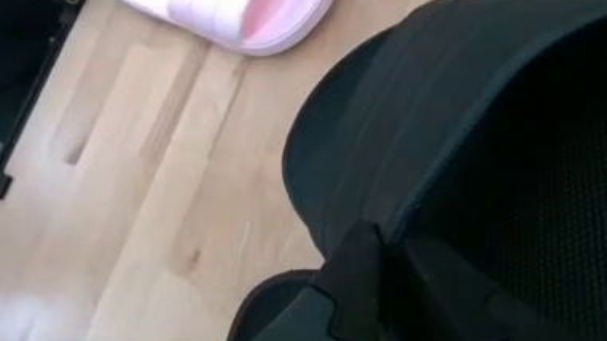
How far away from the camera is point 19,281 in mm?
502

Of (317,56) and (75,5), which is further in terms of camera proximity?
(75,5)

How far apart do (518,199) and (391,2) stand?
0.308 meters

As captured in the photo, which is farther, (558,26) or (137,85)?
(137,85)

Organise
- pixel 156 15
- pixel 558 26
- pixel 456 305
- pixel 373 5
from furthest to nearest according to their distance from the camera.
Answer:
1. pixel 156 15
2. pixel 373 5
3. pixel 558 26
4. pixel 456 305

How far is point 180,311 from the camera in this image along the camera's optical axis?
424mm

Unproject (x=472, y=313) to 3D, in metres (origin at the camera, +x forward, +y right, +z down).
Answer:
(0.065, 0.022, 0.018)

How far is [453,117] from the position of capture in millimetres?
102

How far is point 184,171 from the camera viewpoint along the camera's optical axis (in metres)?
0.455

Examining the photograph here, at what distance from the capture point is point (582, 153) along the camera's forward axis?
14.4 cm

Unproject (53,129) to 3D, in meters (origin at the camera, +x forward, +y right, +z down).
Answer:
(0.531, -0.252, -0.041)

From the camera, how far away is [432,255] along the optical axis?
0.279 feet

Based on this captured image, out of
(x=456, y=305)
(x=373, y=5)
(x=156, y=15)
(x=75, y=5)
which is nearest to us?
(x=456, y=305)

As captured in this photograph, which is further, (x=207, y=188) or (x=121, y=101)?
(x=121, y=101)

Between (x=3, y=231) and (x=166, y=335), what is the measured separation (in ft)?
0.736

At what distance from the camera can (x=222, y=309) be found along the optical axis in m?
0.410

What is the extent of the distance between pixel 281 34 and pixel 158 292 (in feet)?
0.772

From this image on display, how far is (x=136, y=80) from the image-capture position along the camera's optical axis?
0.504 metres

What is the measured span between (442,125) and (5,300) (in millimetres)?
523

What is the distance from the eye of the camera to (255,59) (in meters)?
0.455

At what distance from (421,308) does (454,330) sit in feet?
0.048

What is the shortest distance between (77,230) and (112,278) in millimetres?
63

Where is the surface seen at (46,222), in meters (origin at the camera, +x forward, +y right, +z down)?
(0.505, -0.244, 0.049)
